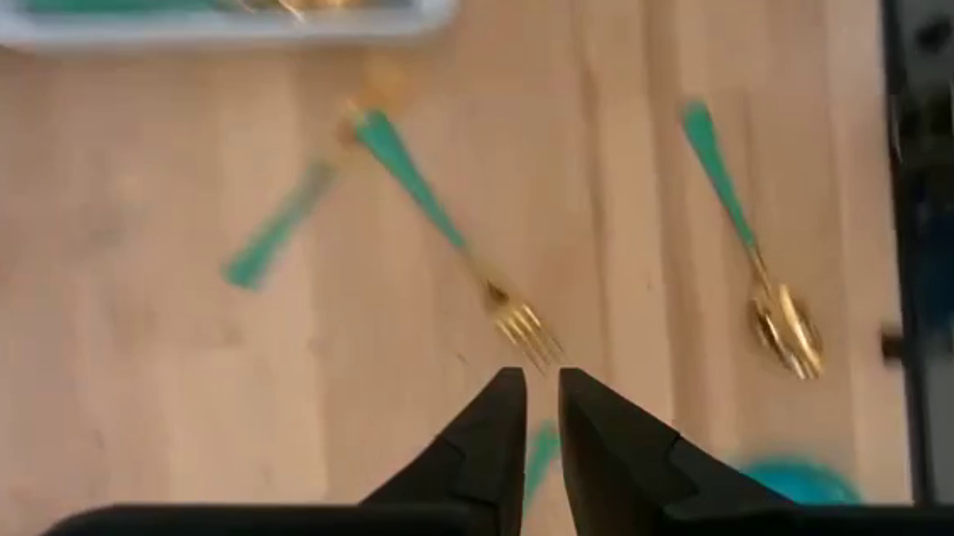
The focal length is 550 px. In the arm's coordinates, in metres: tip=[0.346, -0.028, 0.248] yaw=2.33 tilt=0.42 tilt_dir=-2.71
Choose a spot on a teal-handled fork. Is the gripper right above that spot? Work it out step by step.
Teal-handled fork: at (516, 318)
Spot straight below the gripper: (462, 343)
Offset right in the picture ≈ 0.036 m
Offset up in the picture ≈ 0.016 m
Picture right, in the arm's axes = (cos(yaw), sin(yaw)) = (cos(2.33), sin(2.33)) = (-0.688, 0.725)
Picture up, in the arm's axes = (-sin(yaw), cos(yaw)) = (-0.725, -0.688)
Move = offset right × picture right + offset up × picture up = 0.036 × (-0.688, 0.725) + 0.016 × (-0.725, -0.688) = (-0.036, 0.015) m
Target = tip + move = (0.346, -0.028) + (-0.036, 0.015) = (0.310, -0.013) m
Distance to move = √((-0.036)² + 0.015²) = 0.039 m
Lined up (within 0.02 m)? 0.039 ≥ 0.02, so no
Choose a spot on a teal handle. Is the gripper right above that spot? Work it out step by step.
Teal handle: at (378, 132)
Spot straight below the gripper: (462, 343)
Offset right in the picture ≈ -0.055 m
Offset up in the picture ≈ 0.135 m
Picture right, in the arm's axes = (cos(yaw), sin(yaw)) = (cos(2.33), sin(2.33)) = (-0.688, 0.725)
Picture up, in the arm's axes = (-sin(yaw), cos(yaw)) = (-0.725, -0.688)
Move = offset right × picture right + offset up × picture up = -0.055 × (-0.688, 0.725) + 0.135 × (-0.725, -0.688) = (-0.060, -0.133) m
Target = tip + move = (0.346, -0.028) + (-0.060, -0.133) = (0.286, -0.161) m
Distance to move = √((-0.060)² + (-0.133)²) = 0.146 m
Lined up (within 0.02 m)? 0.146 ≥ 0.02, so no
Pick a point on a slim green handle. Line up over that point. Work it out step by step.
Slim green handle: at (246, 268)
Spot straight below the gripper: (462, 343)
Offset right in the picture ≈ -0.136 m
Offset up in the picture ≈ 0.047 m
Picture right, in the arm's axes = (cos(yaw), sin(yaw)) = (cos(2.33), sin(2.33)) = (-0.688, 0.725)
Picture up, in the arm's axes = (-sin(yaw), cos(yaw)) = (-0.725, -0.688)
Move = offset right × picture right + offset up × picture up = -0.136 × (-0.688, 0.725) + 0.047 × (-0.725, -0.688) = (0.059, -0.131) m
Target = tip + move = (0.346, -0.028) + (0.059, -0.131) = (0.405, -0.159) m
Distance to move = √(0.059² + (-0.131)²) = 0.144 m
Already lined up (within 0.02 m)? 0.144 ≥ 0.02, so no
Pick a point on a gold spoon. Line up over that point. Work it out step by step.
Gold spoon: at (787, 333)
Spot straight below the gripper: (462, 343)
Offset right in the picture ≈ 0.228 m
Offset up in the picture ≈ 0.004 m
Picture right, in the arm's axes = (cos(yaw), sin(yaw)) = (cos(2.33), sin(2.33)) = (-0.688, 0.725)
Picture up, in the arm's axes = (-sin(yaw), cos(yaw)) = (-0.725, -0.688)
Move = offset right × picture right + offset up × picture up = 0.228 × (-0.688, 0.725) + 0.004 × (-0.725, -0.688) = (-0.160, 0.163) m
Target = tip + move = (0.346, -0.028) + (-0.160, 0.163) = (0.186, 0.135) m
Distance to move = √((-0.160)² + 0.163²) = 0.228 m
Already lined up (within 0.02 m)? 0.228 ≥ 0.02, so no
